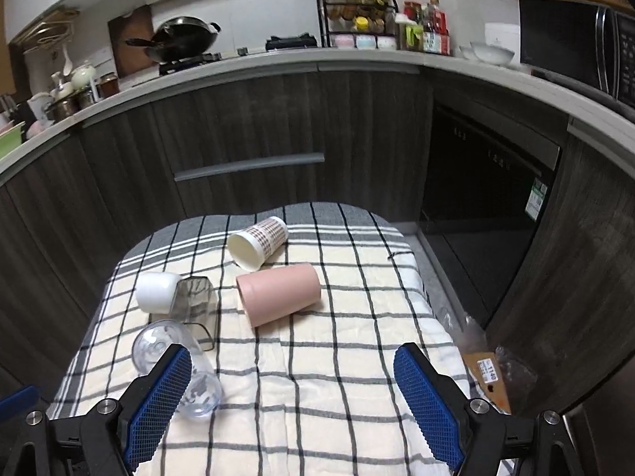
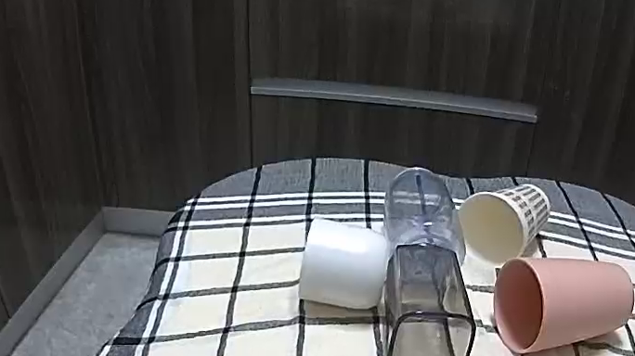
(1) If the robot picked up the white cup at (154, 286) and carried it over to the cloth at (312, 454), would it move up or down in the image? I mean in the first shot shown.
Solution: Down
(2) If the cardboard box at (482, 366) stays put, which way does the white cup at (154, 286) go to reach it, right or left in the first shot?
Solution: Right
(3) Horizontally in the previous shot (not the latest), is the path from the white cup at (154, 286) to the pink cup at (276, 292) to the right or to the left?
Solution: Right
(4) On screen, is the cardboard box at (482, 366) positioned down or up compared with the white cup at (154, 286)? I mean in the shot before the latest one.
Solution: Down
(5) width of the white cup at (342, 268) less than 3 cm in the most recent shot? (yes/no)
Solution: No
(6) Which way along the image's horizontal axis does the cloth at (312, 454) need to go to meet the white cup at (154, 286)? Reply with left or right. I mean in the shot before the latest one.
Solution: Left
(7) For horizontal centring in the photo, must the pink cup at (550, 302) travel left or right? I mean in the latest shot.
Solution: Left
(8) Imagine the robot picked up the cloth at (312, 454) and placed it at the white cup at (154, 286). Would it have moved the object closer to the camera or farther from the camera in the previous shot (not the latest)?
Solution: Farther
